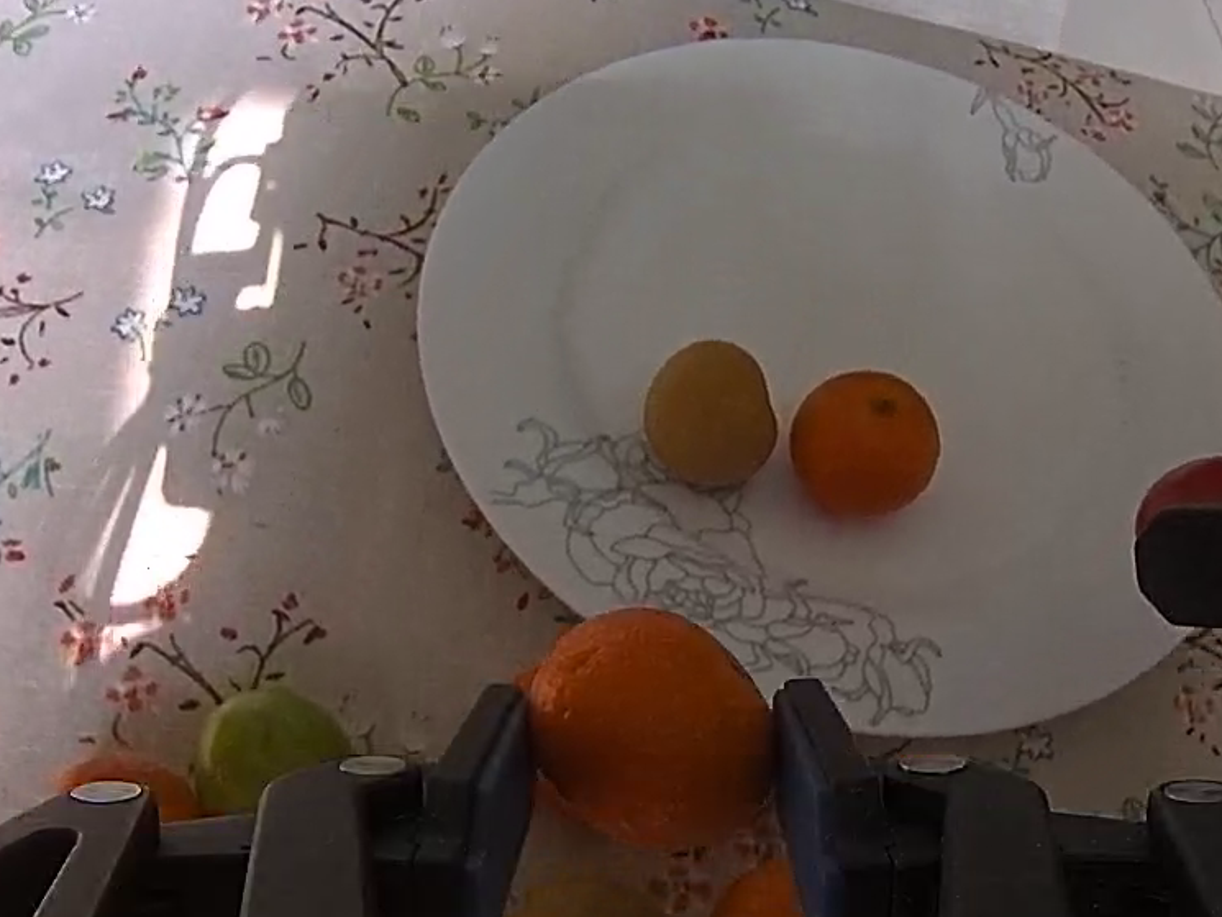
Is the brownish-green fruit more than 1 centimetre wide, edge to edge?

Yes.

Which is further into the scene, the brownish-green fruit or the white plate?

The white plate.

What gripper opening do I need for the small orange?

3.1 centimetres.

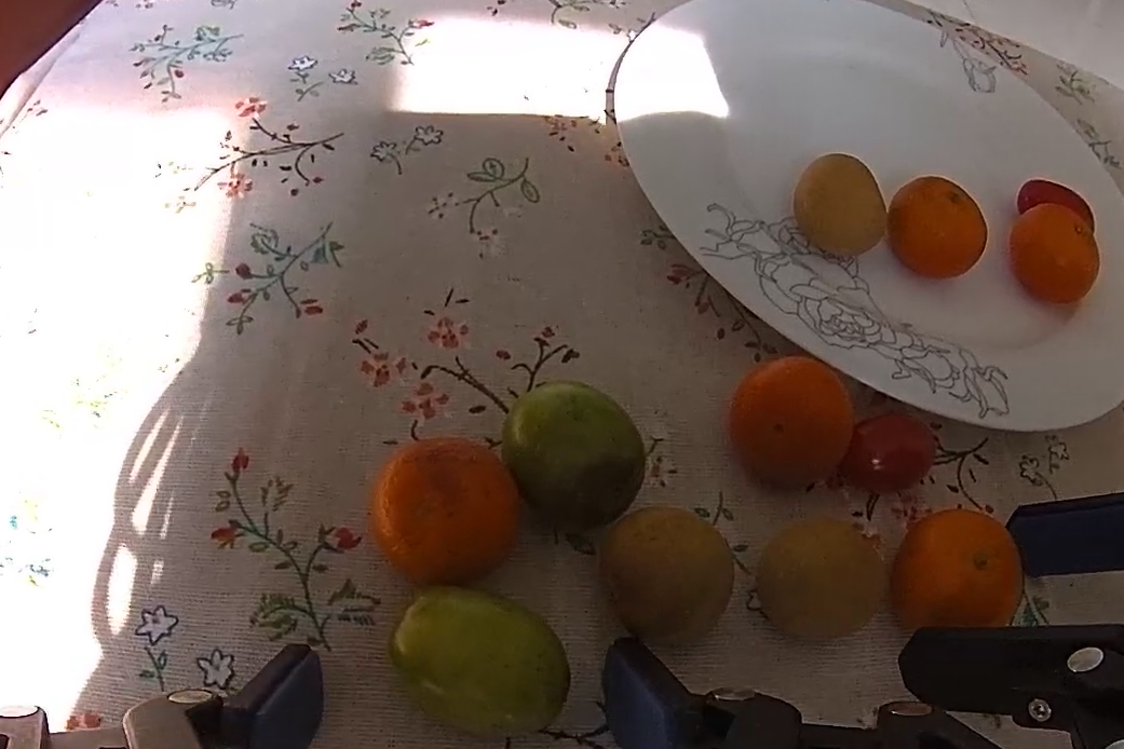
Is the green fruit more than 2 centimetres wide, edge to edge?

Yes.

Which is further into the scene, the flowered table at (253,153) or the green fruit?

The flowered table.

